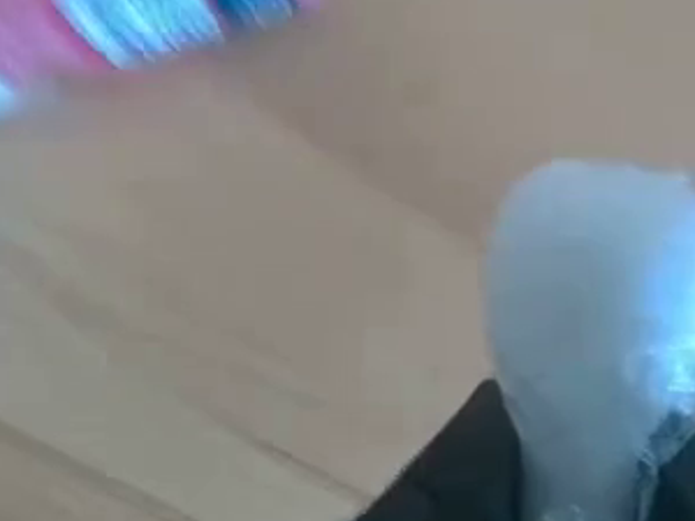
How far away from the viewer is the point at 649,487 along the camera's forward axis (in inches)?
2.79

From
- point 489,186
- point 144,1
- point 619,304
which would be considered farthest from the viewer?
point 489,186

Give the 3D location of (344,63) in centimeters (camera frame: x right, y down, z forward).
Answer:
(0.0, -4.3, 17.1)

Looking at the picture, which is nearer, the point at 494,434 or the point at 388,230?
the point at 494,434

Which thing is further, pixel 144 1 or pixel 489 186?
pixel 489 186

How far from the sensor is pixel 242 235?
0.582 feet

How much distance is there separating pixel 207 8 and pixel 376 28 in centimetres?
4.2

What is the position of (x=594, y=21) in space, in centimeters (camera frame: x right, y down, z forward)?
(5.7, -5.5, 17.0)

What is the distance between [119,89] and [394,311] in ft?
0.25

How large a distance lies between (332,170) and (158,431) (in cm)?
7.4

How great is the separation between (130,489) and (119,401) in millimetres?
22

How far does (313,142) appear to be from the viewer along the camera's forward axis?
174 mm

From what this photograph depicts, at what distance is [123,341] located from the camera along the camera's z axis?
0.595ft

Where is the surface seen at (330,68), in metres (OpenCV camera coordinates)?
(-0.003, -0.042, 0.171)

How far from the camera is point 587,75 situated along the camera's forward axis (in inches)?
6.79

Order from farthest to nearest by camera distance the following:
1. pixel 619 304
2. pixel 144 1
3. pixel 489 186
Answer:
pixel 489 186 > pixel 144 1 > pixel 619 304

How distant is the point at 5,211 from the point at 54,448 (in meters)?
0.06

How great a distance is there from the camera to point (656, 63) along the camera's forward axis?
17.2cm

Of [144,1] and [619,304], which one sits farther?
[144,1]

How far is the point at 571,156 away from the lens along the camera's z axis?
0.578ft

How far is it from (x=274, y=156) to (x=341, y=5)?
3.6cm

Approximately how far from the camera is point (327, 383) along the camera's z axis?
18.5 centimetres

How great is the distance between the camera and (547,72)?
17.2 centimetres
